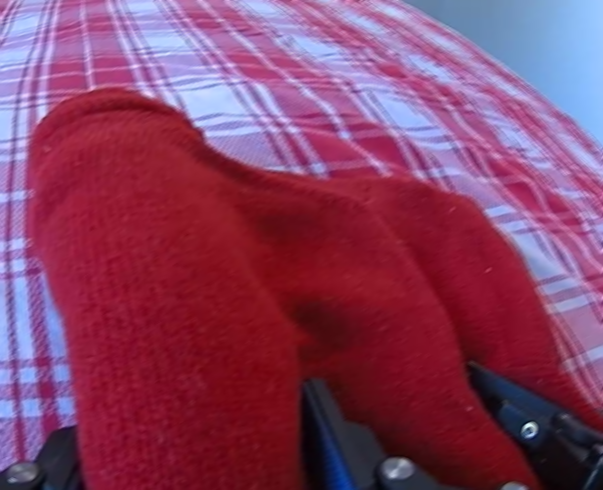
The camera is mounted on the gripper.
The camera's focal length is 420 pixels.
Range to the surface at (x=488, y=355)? 5.9 inches
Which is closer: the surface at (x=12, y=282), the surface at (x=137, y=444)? the surface at (x=137, y=444)
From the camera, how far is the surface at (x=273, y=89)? 12.1 inches
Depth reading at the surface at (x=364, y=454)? 3.3 inches
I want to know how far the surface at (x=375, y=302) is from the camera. 5.7 inches
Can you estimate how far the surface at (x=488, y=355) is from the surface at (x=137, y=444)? 5.2 inches
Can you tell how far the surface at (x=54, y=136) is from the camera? 5.7 inches
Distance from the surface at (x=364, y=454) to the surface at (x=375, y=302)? 2.7 inches
